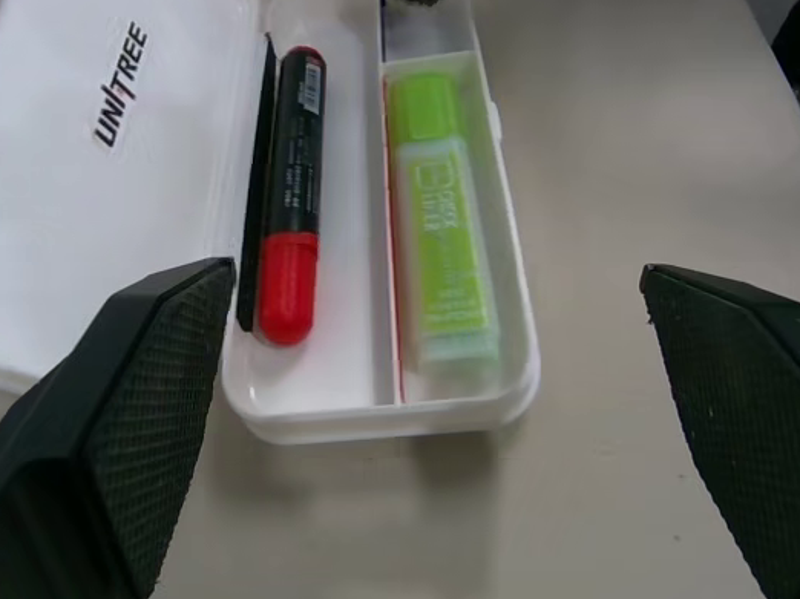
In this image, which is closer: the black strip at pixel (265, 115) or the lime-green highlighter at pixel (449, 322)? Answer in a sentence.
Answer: In the comparison between the black strip at pixel (265, 115) and the lime-green highlighter at pixel (449, 322), the closer to the camera is the lime-green highlighter.
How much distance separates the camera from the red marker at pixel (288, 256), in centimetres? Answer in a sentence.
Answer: In camera coordinates, the red marker at pixel (288, 256) has a depth of 17 cm.
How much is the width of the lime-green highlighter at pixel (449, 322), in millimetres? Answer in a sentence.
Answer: The lime-green highlighter at pixel (449, 322) is approximately 26 mm in width.
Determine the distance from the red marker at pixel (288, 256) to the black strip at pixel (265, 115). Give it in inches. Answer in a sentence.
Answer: The real-world distance between the red marker at pixel (288, 256) and the black strip at pixel (265, 115) is approximately 3 in.
